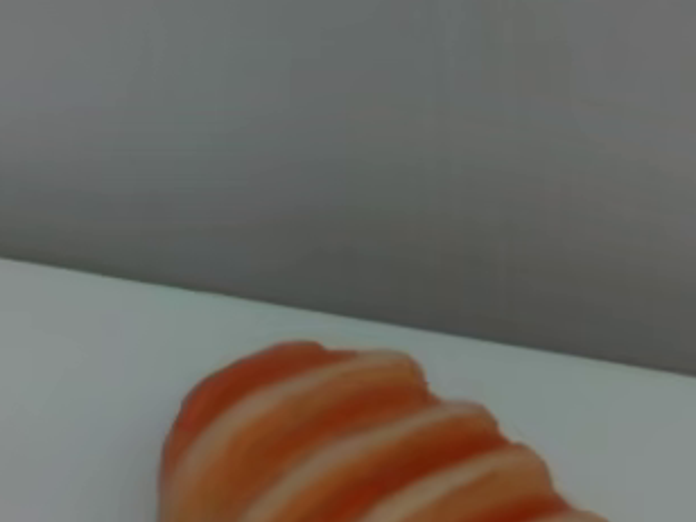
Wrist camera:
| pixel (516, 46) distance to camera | 27.3 centimetres |
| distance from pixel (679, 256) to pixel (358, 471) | 10.4 centimetres |
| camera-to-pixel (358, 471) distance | 23.3 centimetres |
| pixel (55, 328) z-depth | 32.0 centimetres |
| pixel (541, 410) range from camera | 28.9 centimetres |
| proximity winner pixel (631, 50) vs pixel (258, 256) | pixel (631, 50) |
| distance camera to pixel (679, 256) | 29.9 centimetres |
